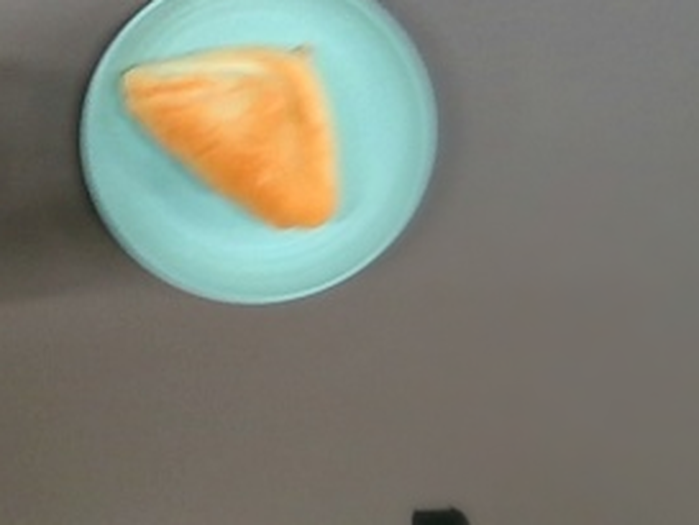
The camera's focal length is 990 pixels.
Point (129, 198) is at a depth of 57.5 cm.
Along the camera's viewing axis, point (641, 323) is 66.2 cm out.
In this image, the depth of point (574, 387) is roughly 67.4 cm.
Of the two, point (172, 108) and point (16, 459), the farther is point (16, 459).
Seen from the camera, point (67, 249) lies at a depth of 59.6 cm.
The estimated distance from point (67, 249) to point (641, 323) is 36.3 cm.
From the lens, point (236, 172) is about 54.5 cm away.
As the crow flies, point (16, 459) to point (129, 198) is 20.6 cm.
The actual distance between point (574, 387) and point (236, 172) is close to 27.4 cm.
